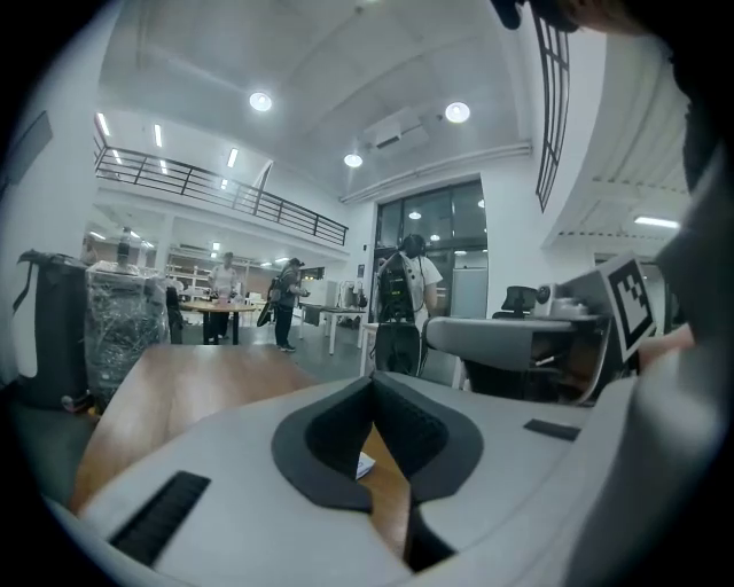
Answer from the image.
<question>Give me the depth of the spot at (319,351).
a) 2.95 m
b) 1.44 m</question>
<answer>a) 2.95 m</answer>
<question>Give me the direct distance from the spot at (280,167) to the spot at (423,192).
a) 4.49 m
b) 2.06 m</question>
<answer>a) 4.49 m</answer>
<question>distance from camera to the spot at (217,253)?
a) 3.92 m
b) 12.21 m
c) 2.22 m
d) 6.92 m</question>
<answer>a) 3.92 m</answer>
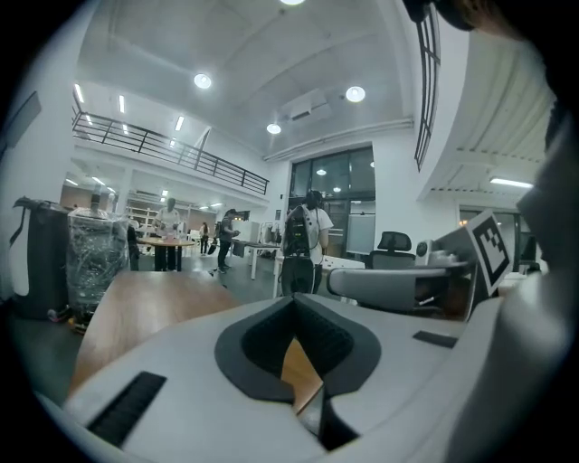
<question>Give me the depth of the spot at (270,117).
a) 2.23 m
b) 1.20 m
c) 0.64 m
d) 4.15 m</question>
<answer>d) 4.15 m</answer>
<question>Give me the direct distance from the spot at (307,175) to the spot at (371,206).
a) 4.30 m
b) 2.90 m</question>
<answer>b) 2.90 m</answer>
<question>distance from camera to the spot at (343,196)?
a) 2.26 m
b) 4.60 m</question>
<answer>b) 4.60 m</answer>
